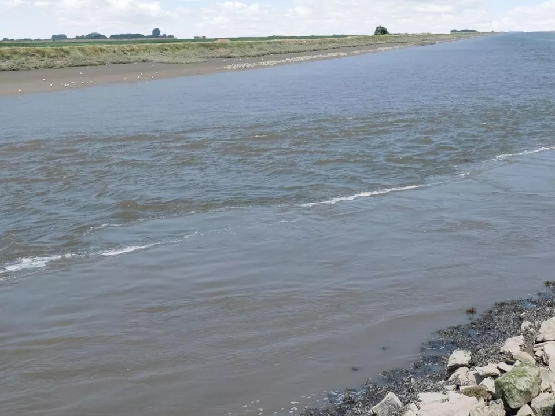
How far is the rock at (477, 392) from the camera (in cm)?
582.4
